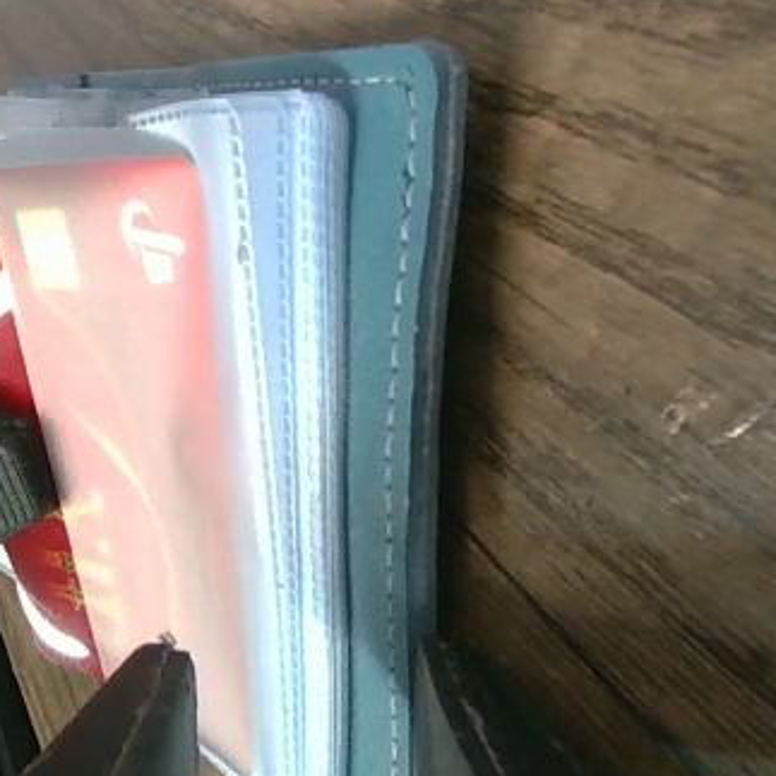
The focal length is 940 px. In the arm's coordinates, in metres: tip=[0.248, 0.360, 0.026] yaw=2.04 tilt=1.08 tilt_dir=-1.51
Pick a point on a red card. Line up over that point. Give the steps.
Red card: at (58, 275)
Where the gripper would land: (363, 684)
Error right in the picture ≈ -0.044 m
Error up in the picture ≈ 0.043 m
Picture right, in the arm's axes = (cos(yaw), sin(yaw)) = (cos(2.04), sin(2.04)) = (-0.452, 0.892)
Picture up, in the arm's axes = (-sin(yaw), cos(yaw)) = (-0.892, -0.452)
Move = error right * picture right + error up * picture up = -0.044 * (-0.452, 0.892) + 0.043 * (-0.892, -0.452) = (-0.018, -0.059) m
Target = tip + move = (0.248, 0.360) + (-0.018, -0.059) = (0.230, 0.301) m
Distance to move = sqrt((-0.018)^2 + (-0.059)^2) = 0.062 m
Already lined up (within 0.02 m)? 0.062 >= 0.02, so no
